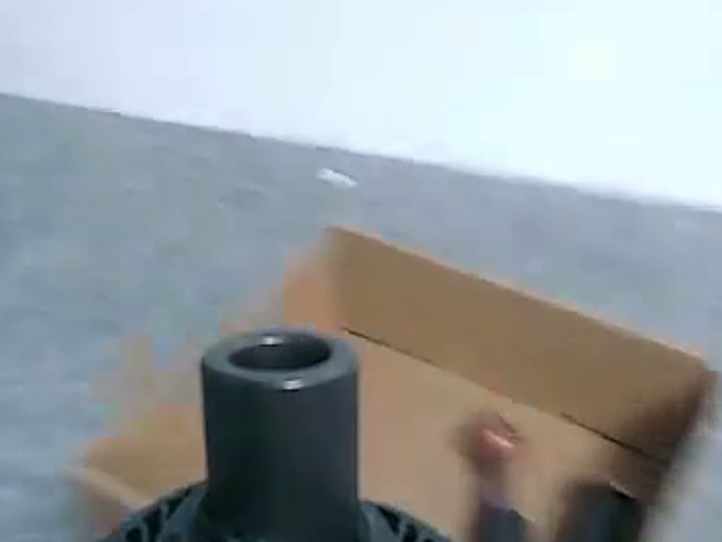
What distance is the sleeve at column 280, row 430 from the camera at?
Approximately 10.3cm.
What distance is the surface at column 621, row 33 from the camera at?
Approximately 43.8cm.
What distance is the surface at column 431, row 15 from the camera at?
Approximately 46.0cm.
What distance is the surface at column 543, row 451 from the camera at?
Approximately 34.1cm.
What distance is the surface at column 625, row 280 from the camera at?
Approximately 42.5cm.
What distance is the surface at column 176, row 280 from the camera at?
Approximately 43.1cm.
